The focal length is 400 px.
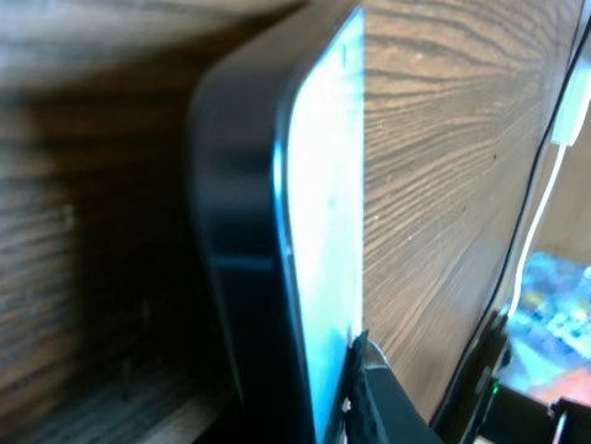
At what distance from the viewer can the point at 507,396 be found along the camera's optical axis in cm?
40.0

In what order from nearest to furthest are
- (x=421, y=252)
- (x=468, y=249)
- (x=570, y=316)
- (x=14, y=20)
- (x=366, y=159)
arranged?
(x=14, y=20)
(x=366, y=159)
(x=421, y=252)
(x=468, y=249)
(x=570, y=316)

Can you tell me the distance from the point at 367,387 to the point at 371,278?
2.98 inches

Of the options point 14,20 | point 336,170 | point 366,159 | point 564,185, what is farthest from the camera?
point 564,185

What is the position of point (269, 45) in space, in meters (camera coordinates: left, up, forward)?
(0.004, 0.028, 0.063)

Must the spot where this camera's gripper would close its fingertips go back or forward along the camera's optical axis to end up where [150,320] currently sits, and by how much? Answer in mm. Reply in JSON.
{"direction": "back", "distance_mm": 22}

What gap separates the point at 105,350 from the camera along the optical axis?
6.8 centimetres

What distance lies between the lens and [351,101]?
81 millimetres

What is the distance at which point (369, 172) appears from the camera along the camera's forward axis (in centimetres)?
12.6

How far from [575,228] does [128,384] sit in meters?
0.99

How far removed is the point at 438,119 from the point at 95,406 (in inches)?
5.97

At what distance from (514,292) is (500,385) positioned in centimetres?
24.1

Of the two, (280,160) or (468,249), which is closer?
(280,160)

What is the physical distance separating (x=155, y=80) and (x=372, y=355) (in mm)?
71

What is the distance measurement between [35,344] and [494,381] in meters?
0.47

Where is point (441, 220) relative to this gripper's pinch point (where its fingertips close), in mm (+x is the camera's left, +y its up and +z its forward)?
(-74, 35, 112)

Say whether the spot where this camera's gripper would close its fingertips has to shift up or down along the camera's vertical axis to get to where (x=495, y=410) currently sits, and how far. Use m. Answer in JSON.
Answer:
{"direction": "down", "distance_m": 0.157}

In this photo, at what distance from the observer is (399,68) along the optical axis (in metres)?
0.12

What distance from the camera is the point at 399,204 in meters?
0.15

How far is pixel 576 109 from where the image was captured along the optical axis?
0.46 m

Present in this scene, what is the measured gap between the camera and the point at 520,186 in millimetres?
396

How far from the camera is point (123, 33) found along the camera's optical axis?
5.6 centimetres

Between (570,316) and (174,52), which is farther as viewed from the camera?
(570,316)

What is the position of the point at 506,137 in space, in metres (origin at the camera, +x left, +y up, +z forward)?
(-0.151, 0.060, 0.280)

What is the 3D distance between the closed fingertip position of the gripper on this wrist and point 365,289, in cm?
6.2

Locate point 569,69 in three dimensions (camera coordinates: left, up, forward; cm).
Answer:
(-30.4, 16.9, 43.0)
